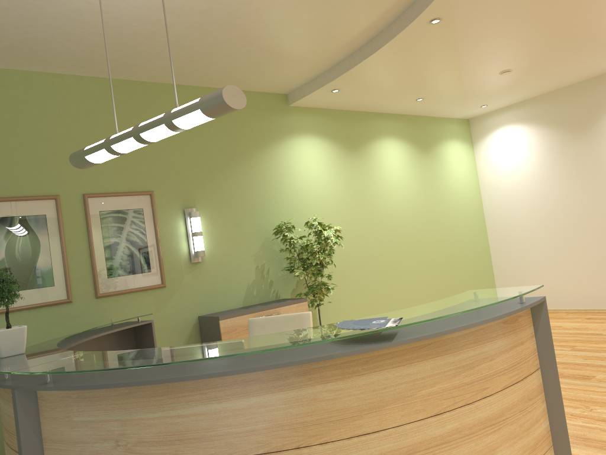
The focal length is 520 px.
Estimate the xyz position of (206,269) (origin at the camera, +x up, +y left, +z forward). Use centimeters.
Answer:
(-45, 105, 569)

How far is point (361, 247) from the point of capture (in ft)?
23.4

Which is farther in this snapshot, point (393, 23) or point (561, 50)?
point (561, 50)

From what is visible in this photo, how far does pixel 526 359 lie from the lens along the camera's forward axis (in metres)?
2.56

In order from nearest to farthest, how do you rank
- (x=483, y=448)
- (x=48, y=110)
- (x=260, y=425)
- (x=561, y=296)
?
(x=260, y=425), (x=483, y=448), (x=48, y=110), (x=561, y=296)

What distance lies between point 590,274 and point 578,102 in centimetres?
252

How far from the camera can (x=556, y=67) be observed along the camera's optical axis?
6717mm

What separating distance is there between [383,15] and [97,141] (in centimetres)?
297

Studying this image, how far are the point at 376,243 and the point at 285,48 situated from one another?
10.3 ft

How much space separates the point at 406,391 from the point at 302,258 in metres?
4.02

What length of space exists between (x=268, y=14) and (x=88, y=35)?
4.90 ft

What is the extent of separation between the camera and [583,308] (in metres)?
7.83

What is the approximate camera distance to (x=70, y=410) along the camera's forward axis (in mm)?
2230

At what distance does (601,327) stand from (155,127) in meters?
6.21

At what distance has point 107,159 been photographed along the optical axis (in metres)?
3.40

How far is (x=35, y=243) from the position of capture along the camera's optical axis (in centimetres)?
470

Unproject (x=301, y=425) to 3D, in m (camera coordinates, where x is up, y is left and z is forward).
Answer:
(-0.77, 0.01, 2.05)

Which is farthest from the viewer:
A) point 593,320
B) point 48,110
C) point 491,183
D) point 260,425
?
point 491,183

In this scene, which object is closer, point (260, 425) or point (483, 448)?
point (260, 425)

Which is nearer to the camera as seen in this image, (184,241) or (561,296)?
(184,241)

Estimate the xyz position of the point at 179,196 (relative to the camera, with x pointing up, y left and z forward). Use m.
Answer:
(0.33, 1.32, 5.60)

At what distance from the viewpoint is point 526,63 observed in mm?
6350

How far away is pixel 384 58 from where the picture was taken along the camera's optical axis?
5.45 metres
